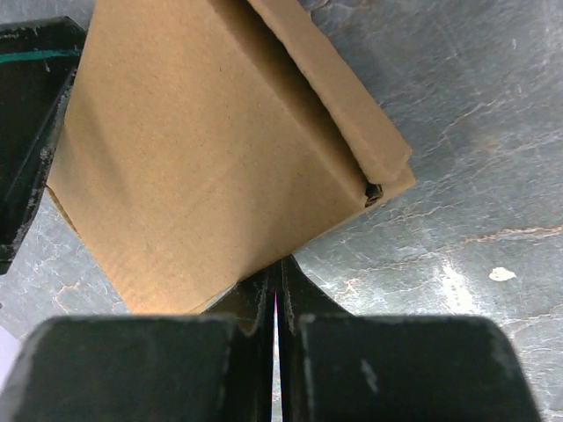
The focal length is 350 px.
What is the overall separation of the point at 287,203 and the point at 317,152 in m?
0.016

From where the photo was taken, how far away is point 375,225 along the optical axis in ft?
0.404

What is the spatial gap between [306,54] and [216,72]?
0.068 ft

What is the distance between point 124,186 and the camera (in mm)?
120

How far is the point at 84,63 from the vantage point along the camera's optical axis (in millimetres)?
103

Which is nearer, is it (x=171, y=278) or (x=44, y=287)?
(x=171, y=278)

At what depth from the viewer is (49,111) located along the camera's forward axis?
11.5 centimetres

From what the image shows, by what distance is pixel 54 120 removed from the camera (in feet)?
0.384

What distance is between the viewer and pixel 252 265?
0.100m

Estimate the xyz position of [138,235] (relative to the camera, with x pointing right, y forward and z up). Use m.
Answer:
(-0.053, 0.129, -0.009)

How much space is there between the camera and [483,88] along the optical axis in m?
0.086

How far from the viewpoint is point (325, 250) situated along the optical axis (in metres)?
0.140

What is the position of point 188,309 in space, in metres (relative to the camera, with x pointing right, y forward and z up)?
(-0.035, 0.132, -0.037)

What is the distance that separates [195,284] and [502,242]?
0.102 metres

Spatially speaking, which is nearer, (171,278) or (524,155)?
(524,155)

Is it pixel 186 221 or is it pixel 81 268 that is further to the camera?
pixel 81 268

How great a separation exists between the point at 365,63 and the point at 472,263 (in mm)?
75

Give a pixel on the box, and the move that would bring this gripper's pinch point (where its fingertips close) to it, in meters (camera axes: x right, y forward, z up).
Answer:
(211,150), offset (-0.016, -0.060, 0.034)
